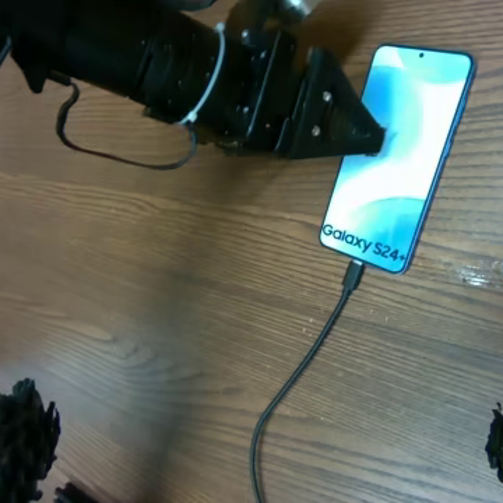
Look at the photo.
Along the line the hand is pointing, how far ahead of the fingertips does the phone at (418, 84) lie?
26.5 cm
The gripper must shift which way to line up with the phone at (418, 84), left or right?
Right
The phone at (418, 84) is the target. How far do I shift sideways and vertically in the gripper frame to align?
Right by 9.1 cm, then up by 4.5 cm
